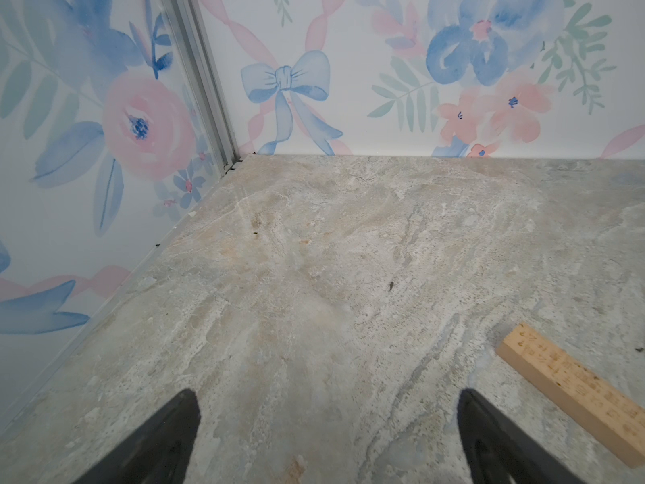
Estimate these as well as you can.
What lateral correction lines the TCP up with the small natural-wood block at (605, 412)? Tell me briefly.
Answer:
Roughly 14.9 centimeters right for the small natural-wood block at (605, 412).
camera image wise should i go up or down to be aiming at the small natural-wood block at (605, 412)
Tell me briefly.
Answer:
Down.
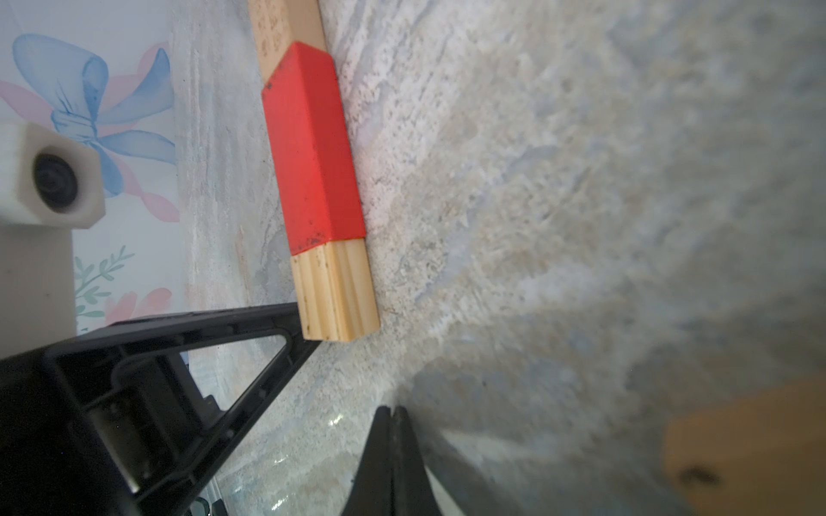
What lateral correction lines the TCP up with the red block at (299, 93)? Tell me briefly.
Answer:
Roughly 3.1 centimeters left for the red block at (299, 93).
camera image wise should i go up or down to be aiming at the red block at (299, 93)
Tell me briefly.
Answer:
Up.
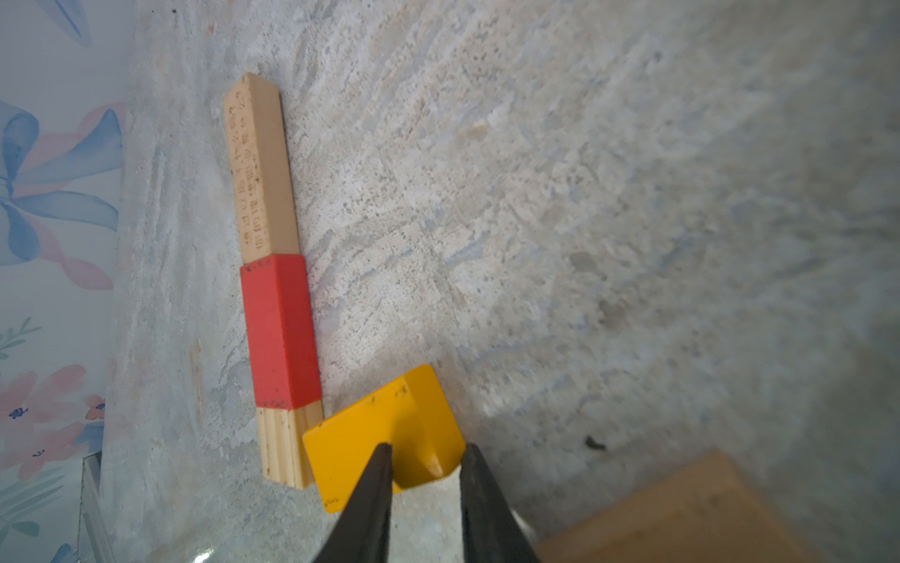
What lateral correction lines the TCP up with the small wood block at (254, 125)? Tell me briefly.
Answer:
Roughly 7.6 centimeters left for the small wood block at (254, 125).
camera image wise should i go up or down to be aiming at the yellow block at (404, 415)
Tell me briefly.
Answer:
Up.
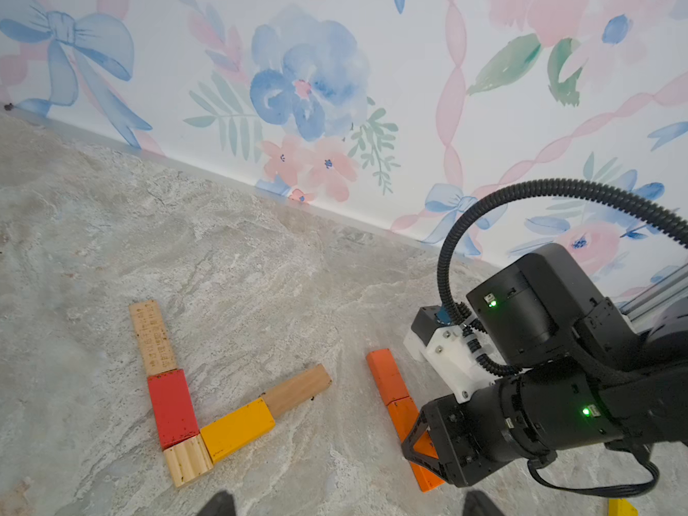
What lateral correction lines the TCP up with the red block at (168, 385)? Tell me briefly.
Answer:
Roughly 16.2 centimeters left for the red block at (168, 385).
